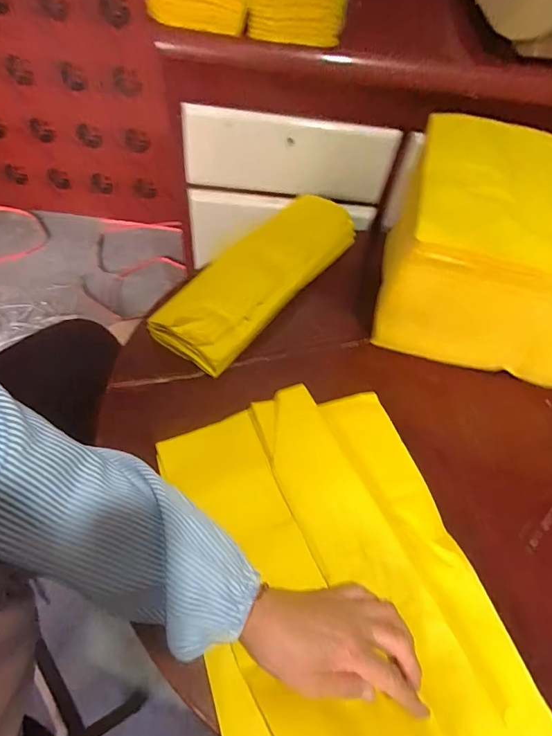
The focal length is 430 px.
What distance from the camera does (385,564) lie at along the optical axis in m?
0.42

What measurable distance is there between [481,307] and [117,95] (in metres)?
1.12

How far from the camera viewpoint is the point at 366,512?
0.45m

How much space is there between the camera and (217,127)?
2.302ft

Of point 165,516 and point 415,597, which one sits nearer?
point 165,516

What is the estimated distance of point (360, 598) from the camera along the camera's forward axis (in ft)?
1.26

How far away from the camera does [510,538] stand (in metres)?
0.48

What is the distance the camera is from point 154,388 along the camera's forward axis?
1.785 ft

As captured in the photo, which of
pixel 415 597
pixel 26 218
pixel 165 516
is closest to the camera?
pixel 165 516

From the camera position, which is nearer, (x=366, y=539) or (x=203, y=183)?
(x=366, y=539)

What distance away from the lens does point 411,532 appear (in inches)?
17.54

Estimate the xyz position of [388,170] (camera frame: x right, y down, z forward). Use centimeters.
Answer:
(18.3, -32.2, 73.8)

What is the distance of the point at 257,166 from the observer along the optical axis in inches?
28.95

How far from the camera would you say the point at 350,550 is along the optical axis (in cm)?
42.9

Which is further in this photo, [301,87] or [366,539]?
[301,87]

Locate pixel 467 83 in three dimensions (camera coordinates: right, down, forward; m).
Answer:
(0.262, -0.389, 0.629)

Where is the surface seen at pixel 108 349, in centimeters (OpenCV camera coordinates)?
(-22.4, -2.3, 56.7)

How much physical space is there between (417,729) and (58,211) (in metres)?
1.65

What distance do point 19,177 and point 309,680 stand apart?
63.56 inches

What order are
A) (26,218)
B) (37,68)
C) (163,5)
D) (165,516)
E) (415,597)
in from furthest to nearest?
(26,218), (37,68), (163,5), (415,597), (165,516)

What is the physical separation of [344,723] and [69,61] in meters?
1.41

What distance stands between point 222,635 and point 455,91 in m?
0.73

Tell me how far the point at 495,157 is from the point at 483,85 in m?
0.18
